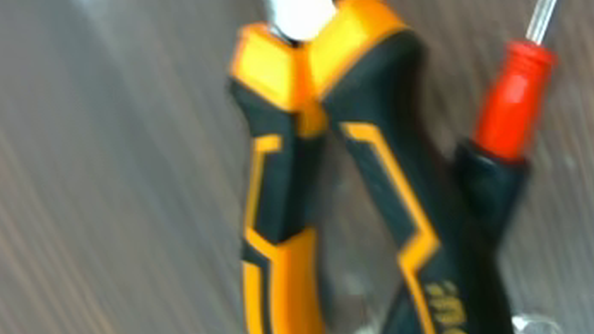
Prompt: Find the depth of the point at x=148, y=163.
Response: 16.4 centimetres.

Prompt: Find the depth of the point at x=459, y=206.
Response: 10.3 centimetres.

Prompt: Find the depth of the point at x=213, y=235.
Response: 16.5 centimetres.

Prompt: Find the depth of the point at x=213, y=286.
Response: 17.2 centimetres.

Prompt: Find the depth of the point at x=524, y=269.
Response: 13.6 centimetres.

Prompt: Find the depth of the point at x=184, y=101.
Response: 15.2 centimetres.

